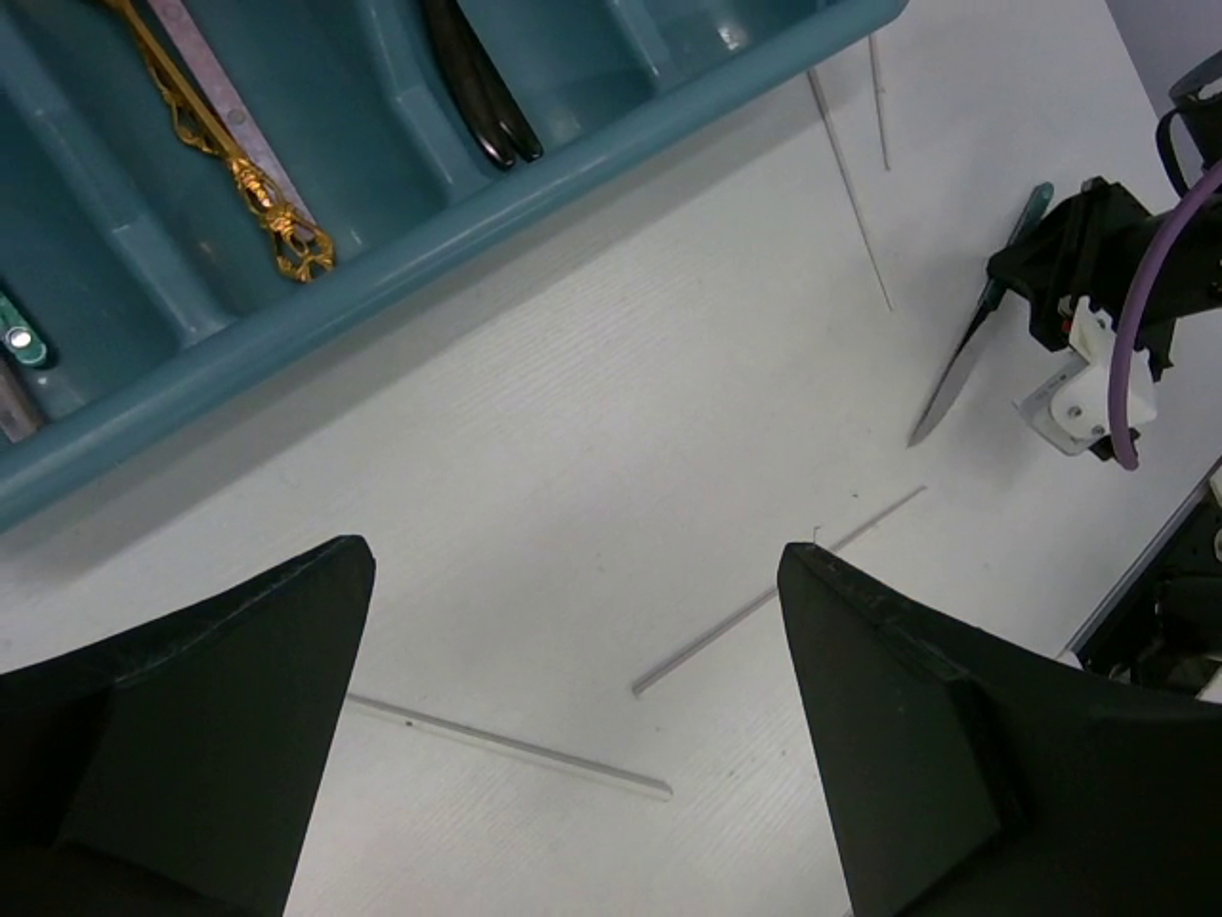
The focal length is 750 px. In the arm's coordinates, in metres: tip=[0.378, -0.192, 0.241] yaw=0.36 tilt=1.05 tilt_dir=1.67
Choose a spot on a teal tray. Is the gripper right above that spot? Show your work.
Teal tray: pixel (134, 253)
Where the gripper would land: (400, 552)
Offset right in the picture ≈ -0.107 m
Offset up in the picture ≈ 0.107 m
Picture right, in the arm's axes = (cos(yaw), sin(yaw)) = (cos(0.36), sin(0.36)) = (0.936, 0.352)
Picture up, in the arm's axes = (-sin(yaw), cos(yaw)) = (-0.352, 0.936)
Move = offset right × picture right + offset up × picture up = -0.107 × (0.936, 0.352) + 0.107 × (-0.352, 0.936) = (-0.138, 0.062) m
Target = tip + move = (0.378, -0.192) + (-0.138, 0.062) = (0.240, -0.130) m
Length of the move = √((-0.138)² + 0.062²) = 0.151 m
Lined up (within 0.02 m)? 0.151 ≥ 0.02, so no
